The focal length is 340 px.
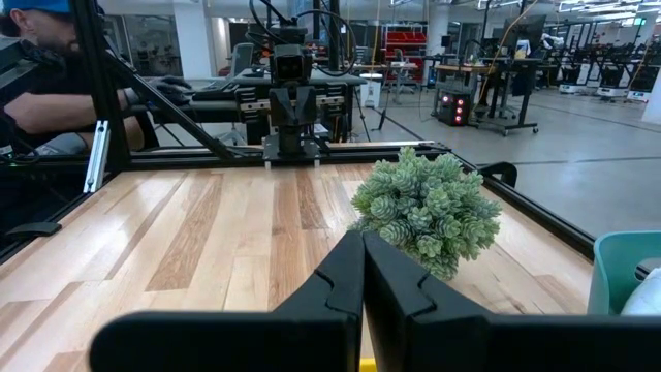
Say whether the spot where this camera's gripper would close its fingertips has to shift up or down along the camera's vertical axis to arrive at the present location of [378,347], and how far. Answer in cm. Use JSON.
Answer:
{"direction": "down", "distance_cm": 2.1}

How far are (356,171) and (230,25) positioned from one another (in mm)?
5059

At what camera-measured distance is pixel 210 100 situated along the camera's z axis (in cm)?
119.7

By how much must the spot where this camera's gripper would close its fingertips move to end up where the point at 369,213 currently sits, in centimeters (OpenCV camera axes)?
(2.8, 0.7, 22.9)

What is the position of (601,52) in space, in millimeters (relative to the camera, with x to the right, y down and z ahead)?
(4152, -2077, 5115)

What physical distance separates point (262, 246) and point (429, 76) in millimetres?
6011

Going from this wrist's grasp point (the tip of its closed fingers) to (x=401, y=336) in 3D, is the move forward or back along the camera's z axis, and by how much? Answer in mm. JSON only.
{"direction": "back", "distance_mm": 45}

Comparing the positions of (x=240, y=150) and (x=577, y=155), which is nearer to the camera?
(x=240, y=150)

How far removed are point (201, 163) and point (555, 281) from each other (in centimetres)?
66.5

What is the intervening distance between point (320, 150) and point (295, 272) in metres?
0.432

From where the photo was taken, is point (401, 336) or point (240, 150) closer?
point (401, 336)

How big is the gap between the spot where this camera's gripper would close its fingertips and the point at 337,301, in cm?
4.7

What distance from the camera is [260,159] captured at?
749 millimetres

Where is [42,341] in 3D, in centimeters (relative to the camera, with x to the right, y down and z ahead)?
(-25.8, 13.8, 30.0)

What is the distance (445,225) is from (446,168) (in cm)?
7.2

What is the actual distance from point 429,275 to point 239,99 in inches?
43.32

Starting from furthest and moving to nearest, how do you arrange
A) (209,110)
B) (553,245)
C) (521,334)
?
(209,110)
(553,245)
(521,334)

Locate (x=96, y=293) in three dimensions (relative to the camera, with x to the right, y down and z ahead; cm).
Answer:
(-25.2, 11.4, 35.9)

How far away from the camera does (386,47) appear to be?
557.0 centimetres

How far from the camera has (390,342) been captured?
72mm

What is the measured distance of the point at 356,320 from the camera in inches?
2.31

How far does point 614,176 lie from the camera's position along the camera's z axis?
10.388 ft

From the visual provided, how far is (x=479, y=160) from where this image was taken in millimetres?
3541

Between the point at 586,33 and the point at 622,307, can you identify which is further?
the point at 586,33

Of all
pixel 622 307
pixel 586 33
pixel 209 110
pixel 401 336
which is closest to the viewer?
pixel 401 336

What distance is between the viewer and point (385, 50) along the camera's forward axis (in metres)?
5.575

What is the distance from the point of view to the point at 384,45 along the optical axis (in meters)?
5.563
